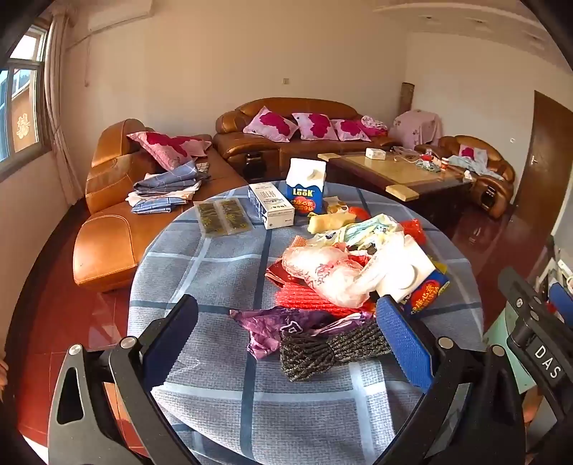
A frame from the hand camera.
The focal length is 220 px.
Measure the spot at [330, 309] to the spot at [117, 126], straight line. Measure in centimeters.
185.8 centimeters
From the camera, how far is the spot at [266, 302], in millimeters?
272 millimeters
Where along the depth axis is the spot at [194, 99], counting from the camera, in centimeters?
205.3 centimeters
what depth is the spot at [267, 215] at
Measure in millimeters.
386 millimeters
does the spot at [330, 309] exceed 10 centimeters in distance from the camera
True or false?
True
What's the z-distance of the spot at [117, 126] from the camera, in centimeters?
114.8 centimeters
